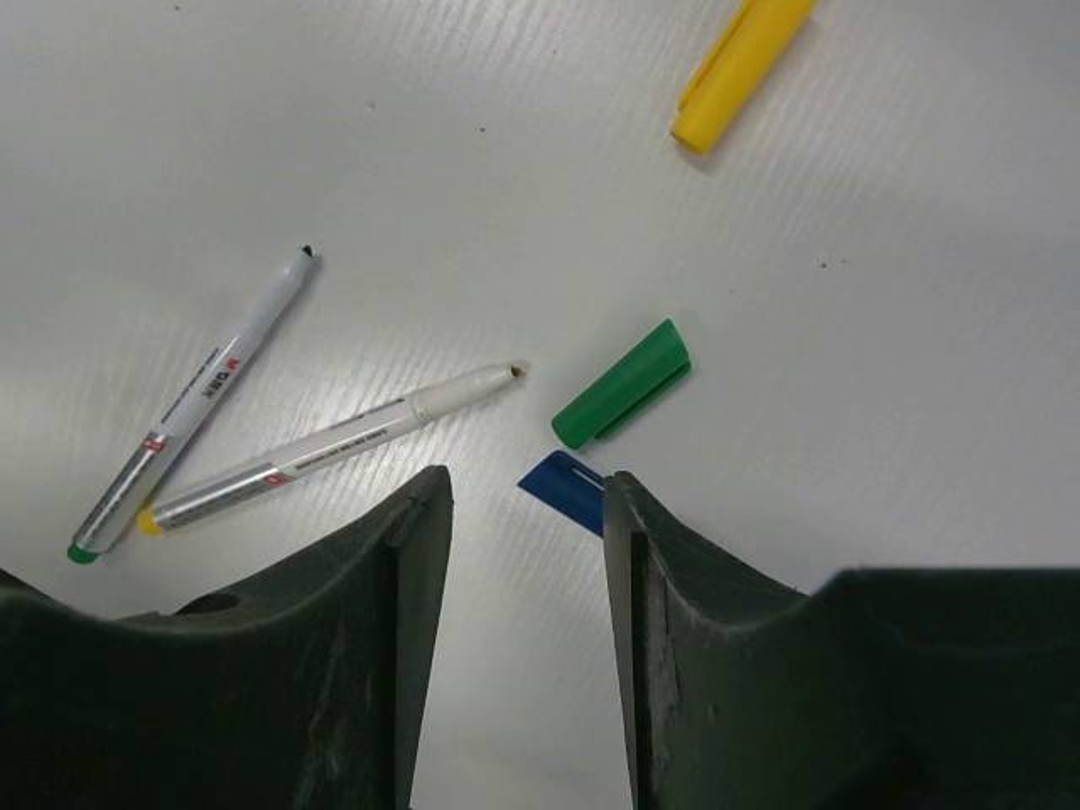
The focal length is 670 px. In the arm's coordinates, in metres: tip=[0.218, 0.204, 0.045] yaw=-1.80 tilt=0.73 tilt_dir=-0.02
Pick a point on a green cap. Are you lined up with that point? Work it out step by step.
Green cap: at (621, 385)
Going straight down, the gripper lands at: (561, 445)
Gap right in the picture ≈ 0.016 m
Gap up in the picture ≈ 0.016 m
Picture right, in the arm's axes = (cos(yaw), sin(yaw)) = (cos(-1.80), sin(-1.80)) = (-0.227, -0.974)
Picture up, in the arm's axes = (-sin(yaw), cos(yaw)) = (0.974, -0.227)
Move = gap right * picture right + gap up * picture up = 0.016 * (-0.227, -0.974) + 0.016 * (0.974, -0.227) = (0.012, -0.019) m
Target = tip + move = (0.218, 0.204) + (0.012, -0.019) = (0.230, 0.185) m
Length of the move = sqrt(0.012^2 + (-0.019)^2) = 0.022 m
Lined up (within 0.02 m)? 0.022 >= 0.02, so no
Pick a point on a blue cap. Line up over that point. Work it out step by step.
Blue cap: at (561, 485)
Going straight down, the gripper lands at: (561, 445)
Gap right in the picture ≈ 0.000 m
Gap up in the picture ≈ -0.011 m
Picture right, in the arm's axes = (cos(yaw), sin(yaw)) = (cos(-1.80), sin(-1.80)) = (-0.227, -0.974)
Picture up, in the arm's axes = (-sin(yaw), cos(yaw)) = (0.974, -0.227)
Move = gap right * picture right + gap up * picture up = 0.000 * (-0.227, -0.974) + (-0.011) * (0.974, -0.227) = (-0.011, 0.002) m
Target = tip + move = (0.218, 0.204) + (-0.011, 0.002) = (0.207, 0.206) m
Length of the move = sqrt((-0.011)^2 + 0.002^2) = 0.011 m
Lined up already (within 0.02 m)? 0.011 < 0.02, so yes
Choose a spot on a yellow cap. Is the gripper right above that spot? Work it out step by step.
Yellow cap: at (743, 68)
Going straight down, the gripper lands at: (561, 445)
Gap right in the picture ≈ 0.042 m
Gap up in the picture ≈ 0.091 m
Picture right, in the arm's axes = (cos(yaw), sin(yaw)) = (cos(-1.80), sin(-1.80)) = (-0.227, -0.974)
Picture up, in the arm's axes = (-sin(yaw), cos(yaw)) = (0.974, -0.227)
Move = gap right * picture right + gap up * picture up = 0.042 * (-0.227, -0.974) + 0.091 * (0.974, -0.227) = (0.079, -0.062) m
Target = tip + move = (0.218, 0.204) + (0.079, -0.062) = (0.297, 0.142) m
Length of the move = sqrt(0.079^2 + (-0.062)^2) = 0.100 m
Lined up (within 0.02 m)? 0.100 >= 0.02, so no
